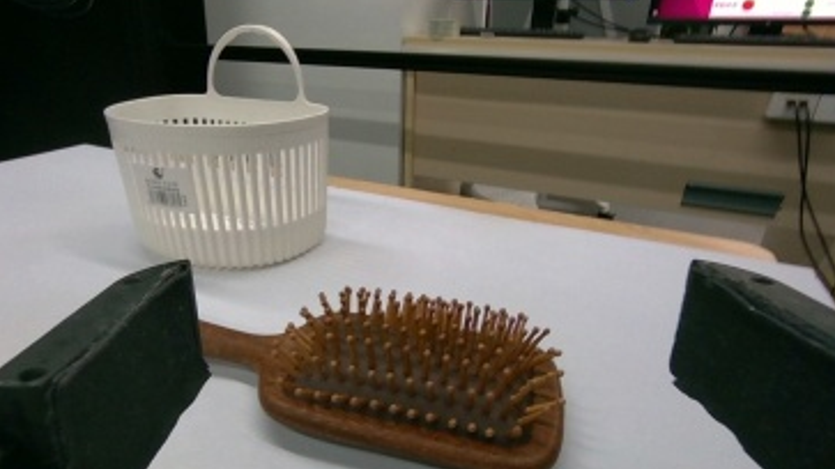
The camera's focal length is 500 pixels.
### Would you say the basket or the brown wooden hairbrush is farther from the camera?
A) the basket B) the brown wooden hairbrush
A

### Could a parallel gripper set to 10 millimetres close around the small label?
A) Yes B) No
B

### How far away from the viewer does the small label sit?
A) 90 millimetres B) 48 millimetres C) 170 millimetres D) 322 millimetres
D

